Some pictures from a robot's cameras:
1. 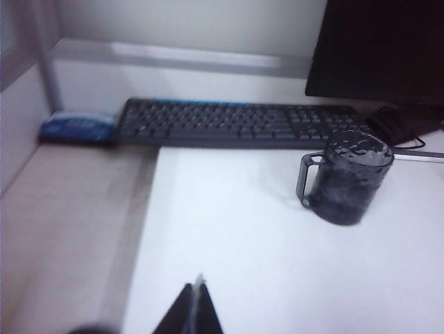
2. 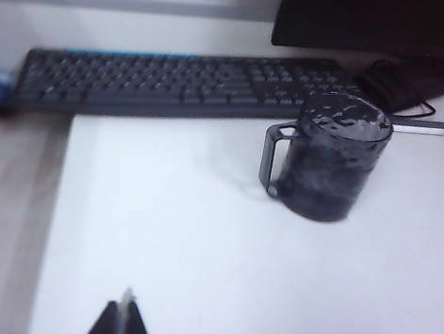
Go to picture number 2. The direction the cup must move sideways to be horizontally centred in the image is left.
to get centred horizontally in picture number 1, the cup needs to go left.
